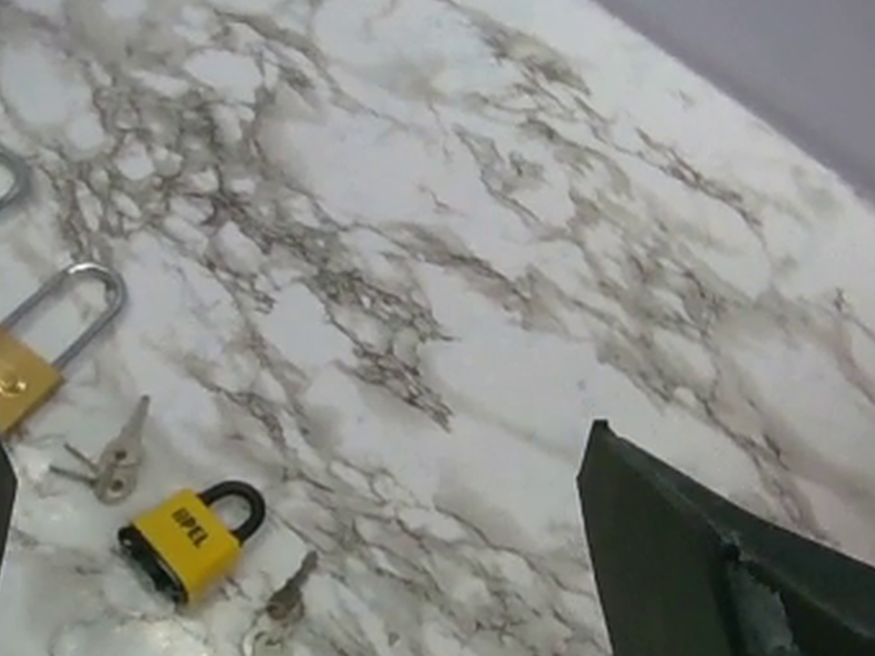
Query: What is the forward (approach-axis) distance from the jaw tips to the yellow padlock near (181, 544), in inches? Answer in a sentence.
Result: The yellow padlock near (181, 544) is 5.9 inches ahead.
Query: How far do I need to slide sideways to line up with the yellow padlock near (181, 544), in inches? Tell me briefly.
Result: For the yellow padlock near (181, 544): 2.5 inches to the left.
